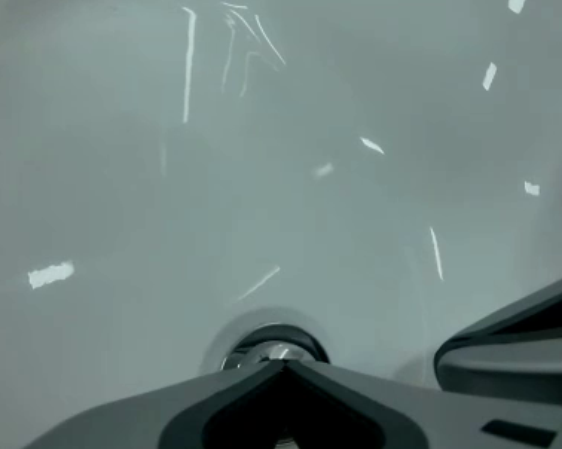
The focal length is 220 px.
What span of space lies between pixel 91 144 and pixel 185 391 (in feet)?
0.552

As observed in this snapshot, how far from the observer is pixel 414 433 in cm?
4.2

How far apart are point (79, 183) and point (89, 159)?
18 mm

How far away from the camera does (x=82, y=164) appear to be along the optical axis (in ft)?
0.409

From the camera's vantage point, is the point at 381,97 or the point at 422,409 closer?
the point at 422,409

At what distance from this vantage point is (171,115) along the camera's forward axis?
0.164 metres

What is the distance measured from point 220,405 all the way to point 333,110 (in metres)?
0.232

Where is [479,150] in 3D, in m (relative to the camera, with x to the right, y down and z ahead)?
(0.194, -0.078, 0.177)

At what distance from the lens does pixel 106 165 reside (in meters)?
0.128

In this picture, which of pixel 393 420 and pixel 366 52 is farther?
pixel 366 52

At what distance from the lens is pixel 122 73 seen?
6.50 inches

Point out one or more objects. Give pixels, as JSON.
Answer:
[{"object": "stopper", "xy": [272, 351]}]

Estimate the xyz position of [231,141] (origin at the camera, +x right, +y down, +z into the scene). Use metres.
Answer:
(-0.038, -0.065, 0.170)

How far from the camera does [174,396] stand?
60 millimetres

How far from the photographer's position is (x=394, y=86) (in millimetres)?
208

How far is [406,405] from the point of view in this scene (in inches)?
2.14

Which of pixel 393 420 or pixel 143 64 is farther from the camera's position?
pixel 143 64

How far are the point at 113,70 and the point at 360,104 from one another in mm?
238
